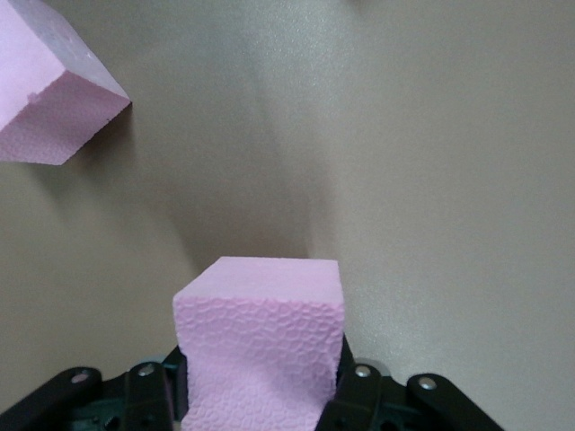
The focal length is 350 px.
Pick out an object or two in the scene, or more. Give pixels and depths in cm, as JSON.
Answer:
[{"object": "pink foam cube", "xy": [260, 346], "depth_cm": 11.7}]

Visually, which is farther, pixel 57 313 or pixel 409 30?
pixel 57 313

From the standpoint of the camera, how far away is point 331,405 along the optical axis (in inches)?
3.59

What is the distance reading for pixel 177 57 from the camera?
0.202 meters

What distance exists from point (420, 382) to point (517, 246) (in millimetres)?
141

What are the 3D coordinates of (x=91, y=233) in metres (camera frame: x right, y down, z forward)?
(-0.124, 0.008, 0.215)

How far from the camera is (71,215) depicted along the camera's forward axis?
0.214 metres

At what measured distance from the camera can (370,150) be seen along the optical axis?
204mm

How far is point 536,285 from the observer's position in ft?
0.685

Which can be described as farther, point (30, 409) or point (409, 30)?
point (409, 30)

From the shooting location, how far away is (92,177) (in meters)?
0.211

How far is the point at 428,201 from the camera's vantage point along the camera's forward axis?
0.206 meters

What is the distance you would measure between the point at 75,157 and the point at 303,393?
190 mm

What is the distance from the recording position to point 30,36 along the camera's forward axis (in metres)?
0.147

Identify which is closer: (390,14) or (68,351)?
(390,14)

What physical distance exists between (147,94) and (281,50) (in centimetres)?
8.3

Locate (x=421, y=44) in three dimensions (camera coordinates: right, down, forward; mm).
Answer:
(75, -99, 196)

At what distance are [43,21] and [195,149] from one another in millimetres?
92
